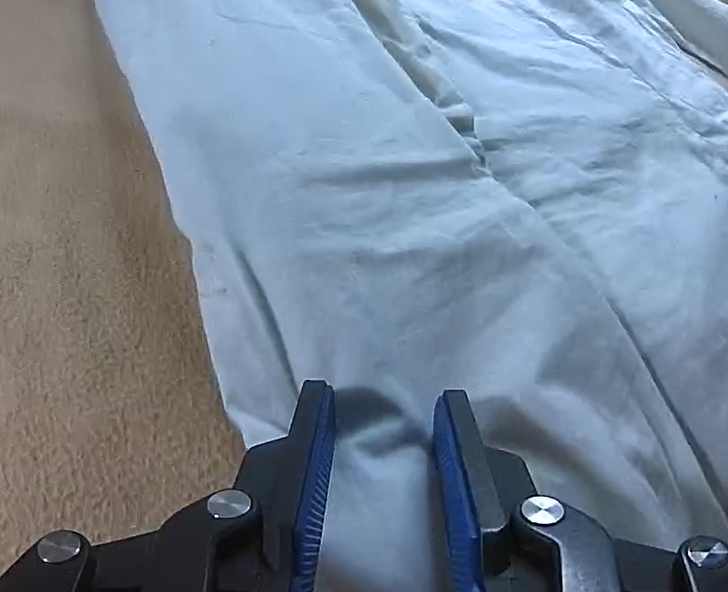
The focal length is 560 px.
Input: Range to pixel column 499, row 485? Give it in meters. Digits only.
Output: 0.086
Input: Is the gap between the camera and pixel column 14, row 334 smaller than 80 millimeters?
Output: no
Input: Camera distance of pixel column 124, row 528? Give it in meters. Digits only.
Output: 0.106
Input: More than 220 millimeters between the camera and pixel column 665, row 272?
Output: no
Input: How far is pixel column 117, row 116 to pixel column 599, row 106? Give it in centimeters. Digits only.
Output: 20.1
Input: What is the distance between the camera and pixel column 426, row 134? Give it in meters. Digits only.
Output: 0.168
